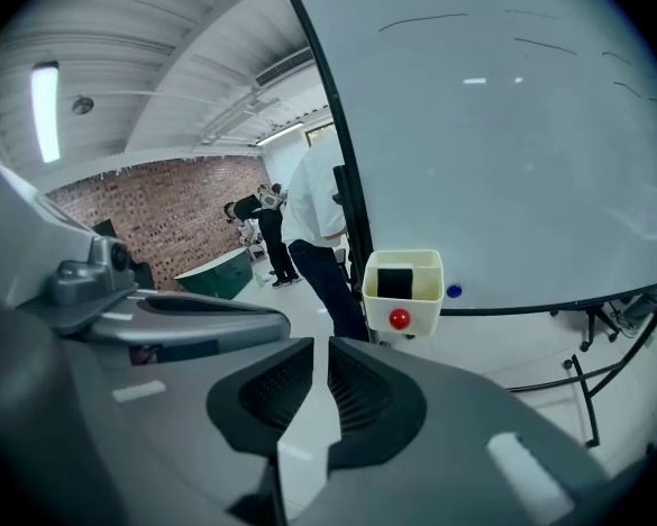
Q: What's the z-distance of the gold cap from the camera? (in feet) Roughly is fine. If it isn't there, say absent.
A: absent
Q: Where in the image do you see the blue magnet, and how far from the camera (in feet)? If it isn't there, say absent.
A: 455,290, 1 ft
